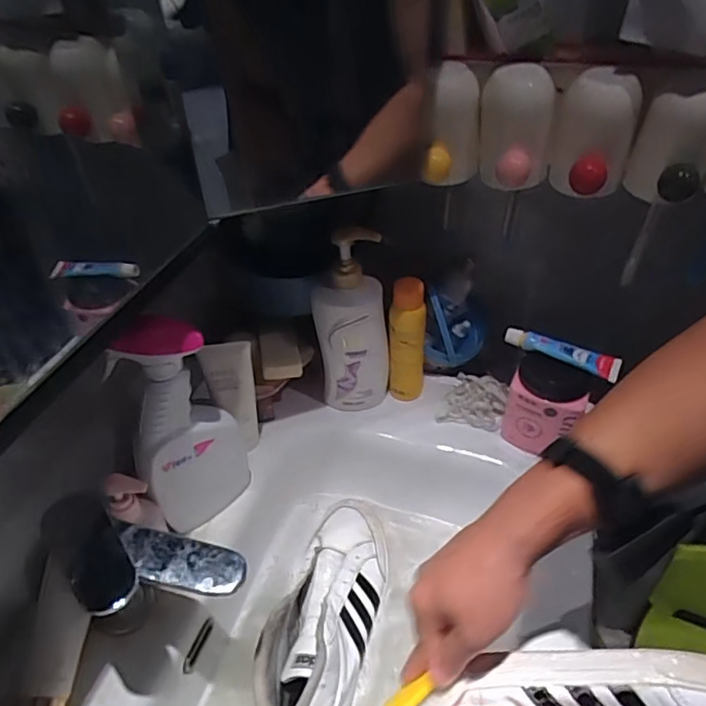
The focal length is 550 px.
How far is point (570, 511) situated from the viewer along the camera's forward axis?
0.38 metres

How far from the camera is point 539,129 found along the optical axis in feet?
1.76

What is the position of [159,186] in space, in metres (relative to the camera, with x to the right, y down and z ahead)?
(-0.269, -0.231, 0.784)

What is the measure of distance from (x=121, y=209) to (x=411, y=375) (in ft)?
1.73

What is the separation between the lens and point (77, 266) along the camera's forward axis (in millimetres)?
782

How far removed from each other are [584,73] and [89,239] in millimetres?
827

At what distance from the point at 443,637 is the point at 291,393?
0.40m

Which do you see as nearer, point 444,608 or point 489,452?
point 444,608

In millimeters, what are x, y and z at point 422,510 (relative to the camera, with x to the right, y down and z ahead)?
(91, 206, 715)

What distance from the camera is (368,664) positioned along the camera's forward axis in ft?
1.91

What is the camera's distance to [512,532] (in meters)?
0.39

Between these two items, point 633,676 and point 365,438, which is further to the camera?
point 365,438

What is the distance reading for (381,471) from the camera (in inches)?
28.27

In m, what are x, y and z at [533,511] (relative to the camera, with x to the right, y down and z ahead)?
(0.127, 0.112, 0.385)

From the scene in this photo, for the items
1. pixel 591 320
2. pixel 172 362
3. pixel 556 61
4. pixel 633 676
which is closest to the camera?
pixel 633 676

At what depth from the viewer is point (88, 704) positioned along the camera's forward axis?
0.48 meters

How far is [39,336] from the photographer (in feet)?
3.93

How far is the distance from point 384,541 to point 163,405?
331 millimetres

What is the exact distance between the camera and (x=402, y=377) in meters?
0.71

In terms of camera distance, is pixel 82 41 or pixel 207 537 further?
pixel 82 41

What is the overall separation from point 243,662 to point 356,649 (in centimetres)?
12.6

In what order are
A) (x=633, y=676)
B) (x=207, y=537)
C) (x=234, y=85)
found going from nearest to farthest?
(x=633, y=676), (x=207, y=537), (x=234, y=85)

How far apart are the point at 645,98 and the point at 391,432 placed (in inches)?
17.91
